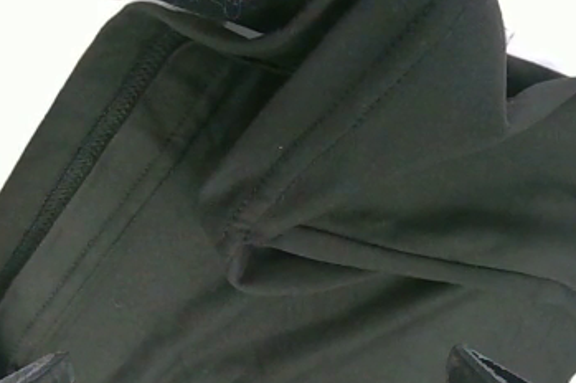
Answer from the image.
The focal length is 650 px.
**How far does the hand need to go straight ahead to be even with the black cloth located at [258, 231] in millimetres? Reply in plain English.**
58 mm along the approach axis.

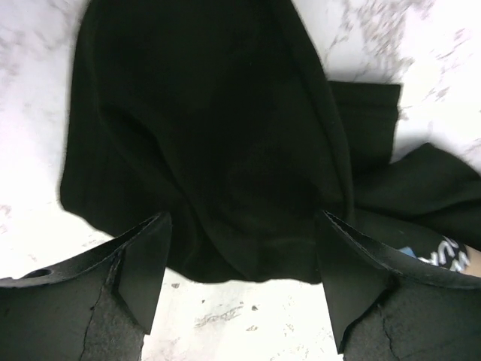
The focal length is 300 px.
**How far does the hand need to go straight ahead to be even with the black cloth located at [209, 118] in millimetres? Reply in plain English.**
44 mm along the approach axis.

